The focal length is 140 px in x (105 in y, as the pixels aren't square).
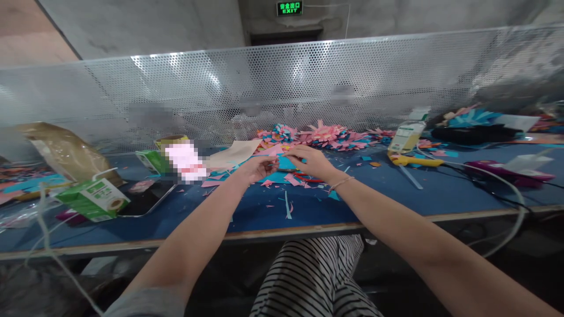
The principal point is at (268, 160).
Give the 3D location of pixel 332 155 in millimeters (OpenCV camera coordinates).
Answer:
(244, -26, 547)

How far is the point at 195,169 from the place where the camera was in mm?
446

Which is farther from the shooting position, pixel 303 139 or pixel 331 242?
pixel 303 139

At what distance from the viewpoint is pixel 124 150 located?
2.501ft

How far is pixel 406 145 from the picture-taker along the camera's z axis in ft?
1.646

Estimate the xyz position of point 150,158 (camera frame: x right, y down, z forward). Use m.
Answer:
(-0.398, -0.009, 0.481)

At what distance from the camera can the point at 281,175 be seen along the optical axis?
0.423 m

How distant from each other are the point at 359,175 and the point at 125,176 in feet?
2.721

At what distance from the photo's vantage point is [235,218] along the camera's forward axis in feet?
0.952

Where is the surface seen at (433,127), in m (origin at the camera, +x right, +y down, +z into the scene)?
(0.852, -0.228, 0.738)

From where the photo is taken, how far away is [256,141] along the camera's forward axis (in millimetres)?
643

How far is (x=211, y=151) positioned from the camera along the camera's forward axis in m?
0.719

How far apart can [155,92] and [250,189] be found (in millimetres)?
1512

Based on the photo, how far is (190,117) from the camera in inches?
45.02

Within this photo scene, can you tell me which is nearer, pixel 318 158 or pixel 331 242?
pixel 318 158

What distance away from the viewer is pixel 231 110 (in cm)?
120.7

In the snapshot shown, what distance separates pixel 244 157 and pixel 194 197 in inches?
10.85

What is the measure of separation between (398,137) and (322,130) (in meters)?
0.255

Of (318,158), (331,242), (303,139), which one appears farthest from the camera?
(303,139)

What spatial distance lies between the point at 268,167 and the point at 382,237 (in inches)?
10.44

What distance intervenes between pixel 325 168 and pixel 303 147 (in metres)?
0.073

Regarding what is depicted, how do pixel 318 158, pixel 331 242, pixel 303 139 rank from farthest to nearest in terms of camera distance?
pixel 303 139, pixel 331 242, pixel 318 158
